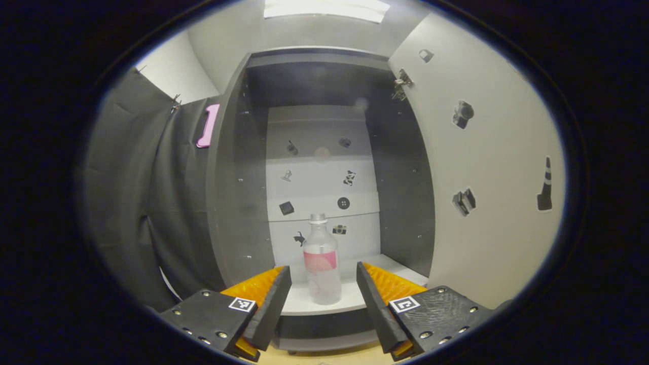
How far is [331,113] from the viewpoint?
1.877 feet

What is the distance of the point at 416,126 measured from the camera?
0.282m

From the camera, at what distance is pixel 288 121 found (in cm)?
54.7

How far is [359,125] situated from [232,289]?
0.636m

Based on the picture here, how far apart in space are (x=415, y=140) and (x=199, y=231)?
3.028 ft

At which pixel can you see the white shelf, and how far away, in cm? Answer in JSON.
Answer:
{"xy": [350, 300], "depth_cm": 24.2}

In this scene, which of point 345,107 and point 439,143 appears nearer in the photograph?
point 439,143

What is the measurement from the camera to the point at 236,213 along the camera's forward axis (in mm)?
247

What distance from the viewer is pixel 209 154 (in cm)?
18.6

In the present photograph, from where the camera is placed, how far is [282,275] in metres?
0.119

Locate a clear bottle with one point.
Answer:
(321, 263)

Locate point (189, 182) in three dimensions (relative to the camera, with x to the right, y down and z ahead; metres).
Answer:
(-0.691, -0.013, 0.622)

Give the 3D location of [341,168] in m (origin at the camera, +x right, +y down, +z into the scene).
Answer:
(0.060, -0.064, 0.534)

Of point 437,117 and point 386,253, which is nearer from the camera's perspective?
point 437,117

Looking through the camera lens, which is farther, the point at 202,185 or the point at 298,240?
the point at 202,185

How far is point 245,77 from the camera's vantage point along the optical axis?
0.252 metres

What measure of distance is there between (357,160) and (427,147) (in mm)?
302

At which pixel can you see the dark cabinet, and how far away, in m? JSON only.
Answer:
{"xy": [238, 167], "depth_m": 0.274}

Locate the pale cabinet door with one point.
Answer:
[487, 172]

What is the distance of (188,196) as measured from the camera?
1.986 feet

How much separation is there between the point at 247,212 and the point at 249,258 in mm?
108
